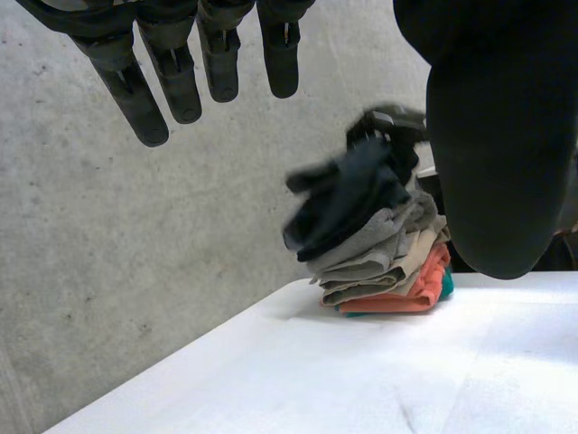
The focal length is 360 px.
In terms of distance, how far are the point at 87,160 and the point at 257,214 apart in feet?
1.38

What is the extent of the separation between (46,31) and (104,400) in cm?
64.7

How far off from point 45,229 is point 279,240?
0.55 metres

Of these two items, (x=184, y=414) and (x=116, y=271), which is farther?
(x=116, y=271)

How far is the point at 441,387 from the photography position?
39.6cm

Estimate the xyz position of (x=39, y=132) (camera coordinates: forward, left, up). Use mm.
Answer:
(592, 422, 148)

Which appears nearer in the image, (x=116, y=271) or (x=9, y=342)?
(x=9, y=342)

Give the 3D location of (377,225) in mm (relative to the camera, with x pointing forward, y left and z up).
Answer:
(539, -134, -8)

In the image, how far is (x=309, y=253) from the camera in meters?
0.61

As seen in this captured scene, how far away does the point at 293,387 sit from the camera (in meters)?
0.47

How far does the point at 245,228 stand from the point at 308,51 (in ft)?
2.22

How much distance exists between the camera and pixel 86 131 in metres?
0.65

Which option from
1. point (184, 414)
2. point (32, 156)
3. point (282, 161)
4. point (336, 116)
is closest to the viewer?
point (184, 414)

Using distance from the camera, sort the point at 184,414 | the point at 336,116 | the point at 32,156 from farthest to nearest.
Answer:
the point at 336,116 → the point at 32,156 → the point at 184,414

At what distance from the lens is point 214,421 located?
446 mm

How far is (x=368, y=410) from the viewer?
0.39m

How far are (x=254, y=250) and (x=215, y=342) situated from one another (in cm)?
26.7

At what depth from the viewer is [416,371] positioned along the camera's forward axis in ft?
1.43

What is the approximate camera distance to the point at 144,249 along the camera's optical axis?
700 millimetres

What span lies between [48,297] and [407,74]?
5.870ft

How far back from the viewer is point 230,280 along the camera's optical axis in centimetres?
84.7

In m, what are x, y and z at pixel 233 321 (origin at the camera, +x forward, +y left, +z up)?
(0.804, 0.128, -0.230)

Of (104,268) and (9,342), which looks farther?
(104,268)
